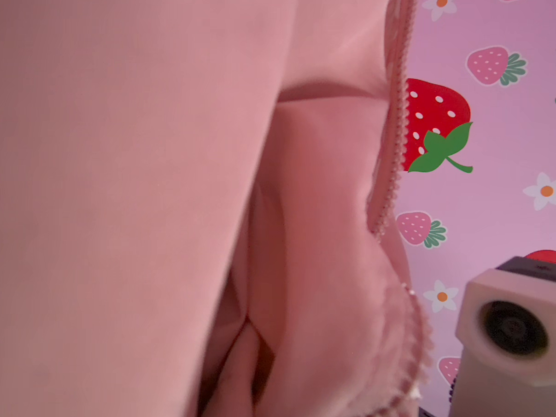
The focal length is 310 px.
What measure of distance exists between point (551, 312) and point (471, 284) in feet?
0.082

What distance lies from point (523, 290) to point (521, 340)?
0.019 metres

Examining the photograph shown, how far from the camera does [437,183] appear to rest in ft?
2.158

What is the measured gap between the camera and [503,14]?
625 mm

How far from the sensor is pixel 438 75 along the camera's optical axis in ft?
2.152

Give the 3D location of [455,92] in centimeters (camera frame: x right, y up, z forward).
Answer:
(34.7, 21.3, 64.7)

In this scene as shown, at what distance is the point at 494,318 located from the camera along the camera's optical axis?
130 mm

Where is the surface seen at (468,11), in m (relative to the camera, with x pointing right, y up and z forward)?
(0.365, 0.355, 0.641)

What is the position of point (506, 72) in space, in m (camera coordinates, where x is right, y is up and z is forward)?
(0.426, 0.237, 0.623)

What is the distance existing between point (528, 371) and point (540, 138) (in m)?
0.642

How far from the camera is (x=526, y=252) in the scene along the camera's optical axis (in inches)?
24.25

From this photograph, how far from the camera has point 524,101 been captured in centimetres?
61.5

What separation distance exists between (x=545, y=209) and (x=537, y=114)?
0.165 metres

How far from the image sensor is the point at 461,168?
0.645 meters

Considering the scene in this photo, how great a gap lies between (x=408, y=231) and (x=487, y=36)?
37.6 cm

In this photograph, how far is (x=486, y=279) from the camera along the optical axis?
131 mm

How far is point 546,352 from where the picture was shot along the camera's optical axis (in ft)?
0.387

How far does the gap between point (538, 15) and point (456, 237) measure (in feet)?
1.307
